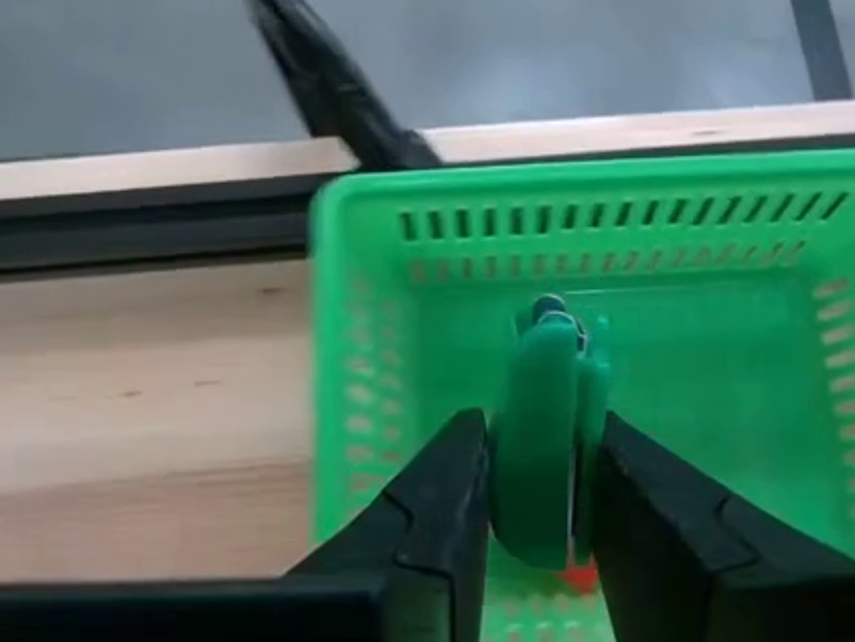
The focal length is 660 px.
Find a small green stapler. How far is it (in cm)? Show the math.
Pixel: (546, 432)
Edges: (490, 425), (601, 437)
Apparent size = √((601 − 490)² + (437 − 425)²) = 112 px
Actual size ≈ 1.6 cm
Distance = focal length × actual size ÷ apparent size = 660 × 1.6 ÷ 112 = 9.4 cm
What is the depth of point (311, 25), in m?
0.194
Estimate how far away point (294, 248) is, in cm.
20.8
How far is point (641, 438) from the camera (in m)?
0.093
